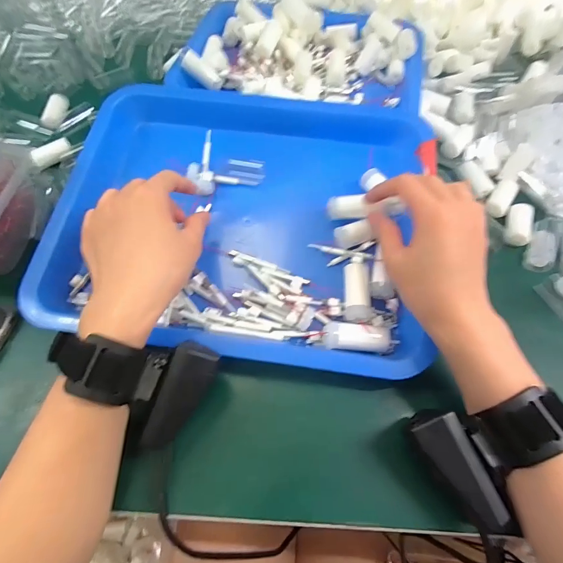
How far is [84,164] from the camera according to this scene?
1.082 feet

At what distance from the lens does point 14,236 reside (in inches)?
13.18

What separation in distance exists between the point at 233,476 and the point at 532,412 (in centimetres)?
19.8

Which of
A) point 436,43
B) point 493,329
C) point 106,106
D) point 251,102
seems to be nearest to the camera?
point 493,329

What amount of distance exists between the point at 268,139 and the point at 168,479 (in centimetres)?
31.1

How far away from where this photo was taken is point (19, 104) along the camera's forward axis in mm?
437

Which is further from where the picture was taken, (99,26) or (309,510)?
(99,26)

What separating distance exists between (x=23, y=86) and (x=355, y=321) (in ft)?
1.661

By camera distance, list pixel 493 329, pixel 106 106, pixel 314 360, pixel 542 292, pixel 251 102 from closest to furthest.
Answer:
pixel 493 329 < pixel 314 360 < pixel 542 292 < pixel 106 106 < pixel 251 102

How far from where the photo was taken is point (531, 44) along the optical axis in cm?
48.0

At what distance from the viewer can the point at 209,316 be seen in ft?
0.987

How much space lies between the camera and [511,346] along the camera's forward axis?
0.234 meters

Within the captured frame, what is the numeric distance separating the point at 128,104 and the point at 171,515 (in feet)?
1.216

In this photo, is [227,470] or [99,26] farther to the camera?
[99,26]

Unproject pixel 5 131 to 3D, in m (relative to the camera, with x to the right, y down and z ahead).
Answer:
(-0.336, -0.183, 0.430)

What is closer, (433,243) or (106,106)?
(433,243)

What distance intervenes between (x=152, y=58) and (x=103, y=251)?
37.5 centimetres

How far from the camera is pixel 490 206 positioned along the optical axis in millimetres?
357

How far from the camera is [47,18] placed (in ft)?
1.626

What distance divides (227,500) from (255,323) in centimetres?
13.0

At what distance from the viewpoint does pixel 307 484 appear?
0.254 m

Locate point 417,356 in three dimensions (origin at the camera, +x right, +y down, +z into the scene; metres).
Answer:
(0.102, 0.056, 0.264)

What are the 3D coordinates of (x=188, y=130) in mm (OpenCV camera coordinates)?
(-110, -178, 418)
